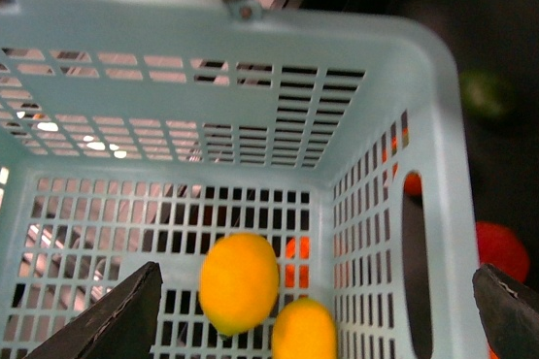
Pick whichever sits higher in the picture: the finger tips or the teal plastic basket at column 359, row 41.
The teal plastic basket at column 359, row 41
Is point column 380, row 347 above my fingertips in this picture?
No
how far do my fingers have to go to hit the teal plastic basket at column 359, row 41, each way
Right 3.5 centimetres, up 3.5 centimetres, forward 15.0 centimetres
